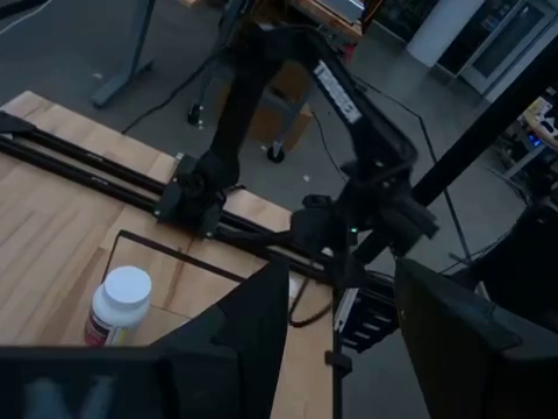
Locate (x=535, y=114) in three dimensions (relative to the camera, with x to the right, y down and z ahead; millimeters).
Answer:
(3605, -1336, 4954)

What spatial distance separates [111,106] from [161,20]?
144.4 cm

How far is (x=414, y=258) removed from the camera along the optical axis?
2830mm

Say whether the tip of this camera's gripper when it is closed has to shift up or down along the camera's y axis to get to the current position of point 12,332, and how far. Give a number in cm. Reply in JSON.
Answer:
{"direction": "down", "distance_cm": 14.5}

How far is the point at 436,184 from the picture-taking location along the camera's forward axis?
2.147ft

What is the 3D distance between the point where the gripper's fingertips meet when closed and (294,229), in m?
0.455

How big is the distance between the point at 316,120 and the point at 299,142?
54.5cm

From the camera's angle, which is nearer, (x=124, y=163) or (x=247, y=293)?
(x=247, y=293)

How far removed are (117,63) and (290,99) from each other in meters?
1.181

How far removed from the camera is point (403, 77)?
5.617 metres

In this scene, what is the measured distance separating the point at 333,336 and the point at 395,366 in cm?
140.4

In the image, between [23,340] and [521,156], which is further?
[521,156]

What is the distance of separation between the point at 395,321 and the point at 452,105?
584.8 cm

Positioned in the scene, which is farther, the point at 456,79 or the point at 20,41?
the point at 456,79

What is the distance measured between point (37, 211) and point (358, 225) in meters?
0.540

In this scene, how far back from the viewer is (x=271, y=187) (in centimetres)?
262.9

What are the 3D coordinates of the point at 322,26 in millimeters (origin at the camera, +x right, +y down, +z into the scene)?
(250, -1034, 2114)

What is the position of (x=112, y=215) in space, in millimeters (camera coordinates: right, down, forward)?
(-310, 12, 734)

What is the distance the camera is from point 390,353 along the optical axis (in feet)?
6.545

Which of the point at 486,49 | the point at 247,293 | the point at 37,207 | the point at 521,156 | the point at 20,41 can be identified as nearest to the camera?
the point at 247,293

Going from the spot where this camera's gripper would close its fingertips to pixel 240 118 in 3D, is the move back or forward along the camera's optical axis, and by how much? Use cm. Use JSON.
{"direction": "forward", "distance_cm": 52.1}

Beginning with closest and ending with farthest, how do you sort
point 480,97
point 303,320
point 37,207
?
point 37,207
point 303,320
point 480,97

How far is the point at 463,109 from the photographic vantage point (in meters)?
5.809

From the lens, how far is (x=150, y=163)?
0.860 meters

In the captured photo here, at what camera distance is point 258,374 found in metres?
0.069

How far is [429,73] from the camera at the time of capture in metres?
6.109

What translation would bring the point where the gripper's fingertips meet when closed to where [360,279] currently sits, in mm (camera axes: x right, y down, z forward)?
(105, 87, 456)
